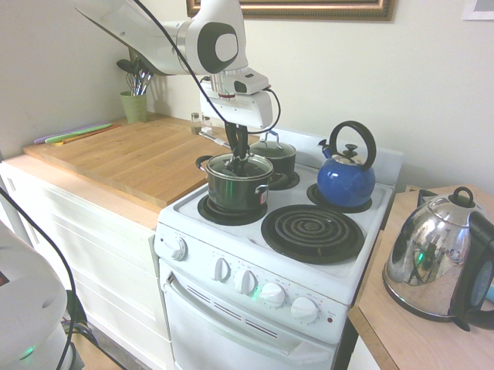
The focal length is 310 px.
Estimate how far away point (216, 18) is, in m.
0.542
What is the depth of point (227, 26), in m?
0.545
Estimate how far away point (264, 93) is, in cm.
63.7
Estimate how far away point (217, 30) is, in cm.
52.2
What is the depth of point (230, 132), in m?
0.740
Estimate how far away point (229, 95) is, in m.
0.662
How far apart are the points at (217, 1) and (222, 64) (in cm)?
11.6
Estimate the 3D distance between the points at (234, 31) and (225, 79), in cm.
9.7
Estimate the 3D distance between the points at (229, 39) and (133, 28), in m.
0.164
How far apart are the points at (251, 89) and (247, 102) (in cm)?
4.5
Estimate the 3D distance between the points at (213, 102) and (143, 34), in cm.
22.0
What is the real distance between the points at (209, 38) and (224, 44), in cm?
3.5
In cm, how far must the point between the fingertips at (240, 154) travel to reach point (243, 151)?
1.6
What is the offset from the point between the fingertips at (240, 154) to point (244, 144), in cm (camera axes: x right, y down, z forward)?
1.0, -2.2, -2.3
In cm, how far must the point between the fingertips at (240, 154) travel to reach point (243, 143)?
3.7
